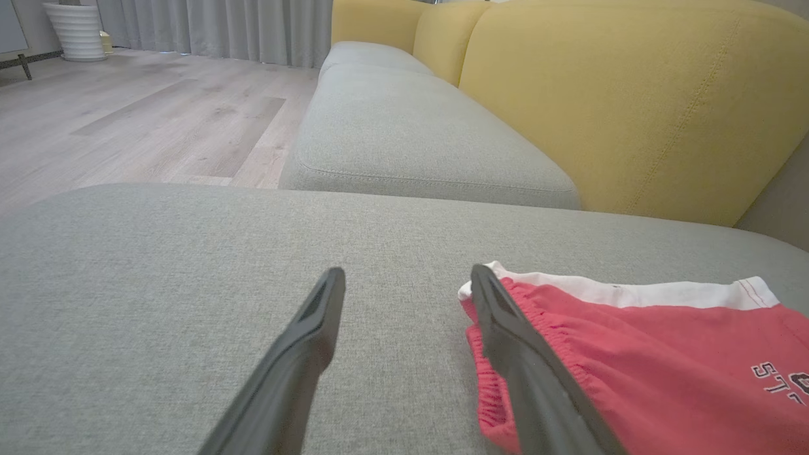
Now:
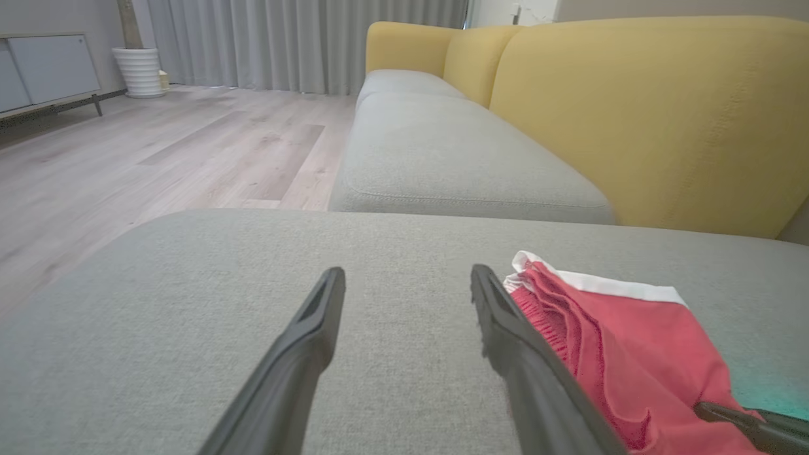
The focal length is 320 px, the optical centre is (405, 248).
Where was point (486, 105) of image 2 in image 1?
[455, 82]
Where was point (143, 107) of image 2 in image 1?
[80, 71]
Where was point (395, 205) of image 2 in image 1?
[352, 184]
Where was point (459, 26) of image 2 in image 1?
[430, 1]
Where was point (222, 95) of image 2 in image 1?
[172, 61]
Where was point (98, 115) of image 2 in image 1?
[27, 78]
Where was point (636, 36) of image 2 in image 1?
[609, 15]
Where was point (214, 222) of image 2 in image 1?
[125, 198]
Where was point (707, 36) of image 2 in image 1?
[682, 16]
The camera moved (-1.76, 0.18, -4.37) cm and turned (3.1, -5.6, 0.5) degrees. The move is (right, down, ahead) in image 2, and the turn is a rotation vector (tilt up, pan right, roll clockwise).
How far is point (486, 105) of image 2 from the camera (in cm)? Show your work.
In image 1: (455, 82)
Lens distortion: small
Corrected for the turn = (455, 82) rotated by (-3.1, 5.6, -0.5) degrees = (484, 100)
Shift in y = 100 - 105 = -5 px, too small to triangulate
Depth ~ 151.4 cm
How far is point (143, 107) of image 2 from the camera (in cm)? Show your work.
In image 1: (80, 71)
Lens distortion: too large to triangulate
Depth ~ 229.3 cm
